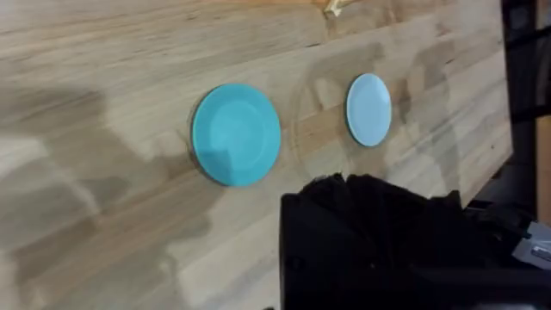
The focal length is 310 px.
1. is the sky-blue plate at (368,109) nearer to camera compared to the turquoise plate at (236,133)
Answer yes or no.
No
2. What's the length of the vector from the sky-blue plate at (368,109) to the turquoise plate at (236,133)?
24.9 cm
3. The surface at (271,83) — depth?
39.0 cm
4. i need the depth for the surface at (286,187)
40.9 cm
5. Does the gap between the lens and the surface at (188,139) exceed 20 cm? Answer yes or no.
Yes
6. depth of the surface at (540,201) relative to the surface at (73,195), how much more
150.3 cm
